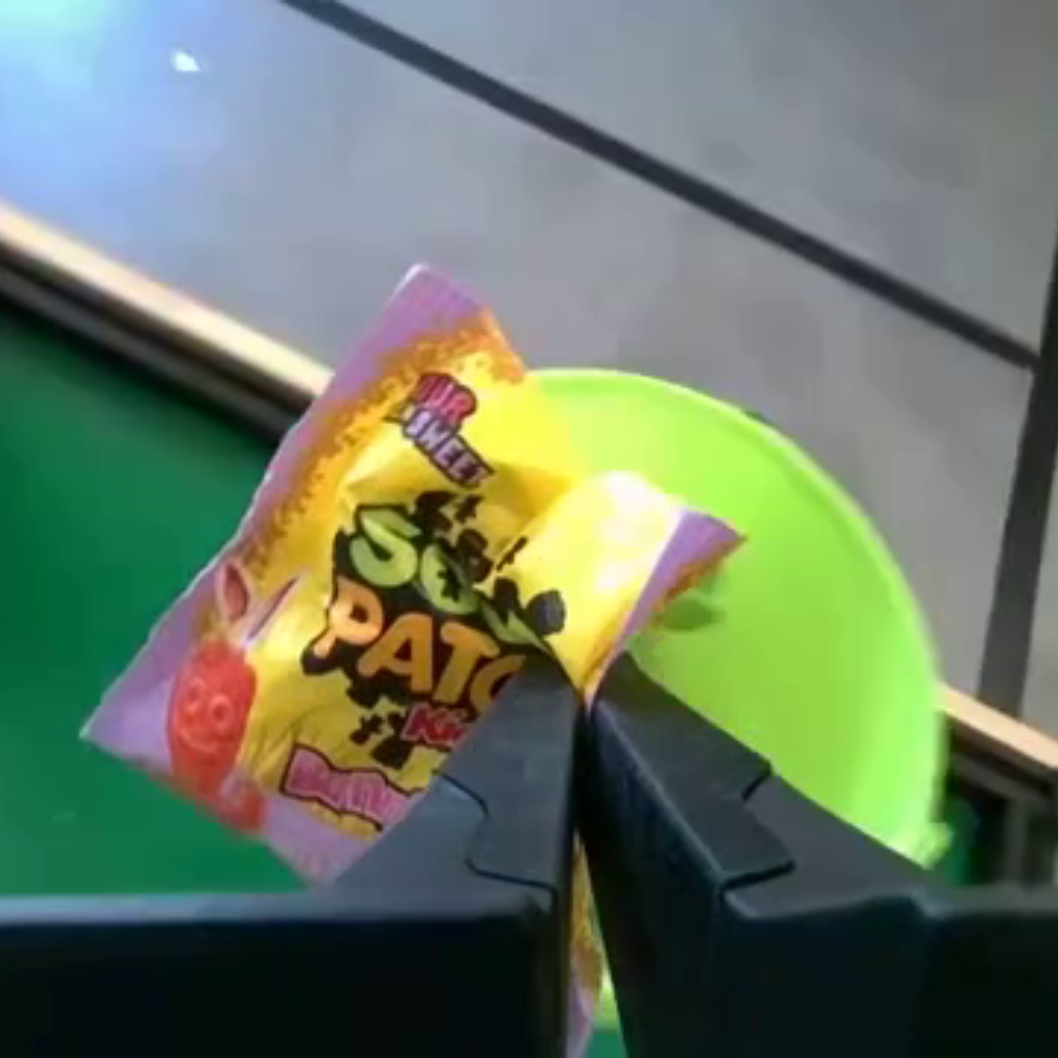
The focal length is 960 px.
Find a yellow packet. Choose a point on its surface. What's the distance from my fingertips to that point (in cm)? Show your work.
Where the fingertips would meet: pixel (584, 692), depth ≈ 10.9 cm
Yellow packet: pixel (433, 553), depth ≈ 11.1 cm
Forward = object depth - fingertip depth = 11.1 - 10.9 = 0.2 cm
Right of the fingertips ≈ -1.7 cm
Down from the fingertips ≈ -1.6 cm
Straight-line distance = √(forward² + right² + down²) = √(0.2² + (-1.7)² + (-1.6)²) = 2.3 cm
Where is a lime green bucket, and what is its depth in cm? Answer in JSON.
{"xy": [786, 645], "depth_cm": 25.6}
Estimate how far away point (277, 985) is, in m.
0.04
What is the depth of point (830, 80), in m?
2.02
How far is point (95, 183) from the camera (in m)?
1.47
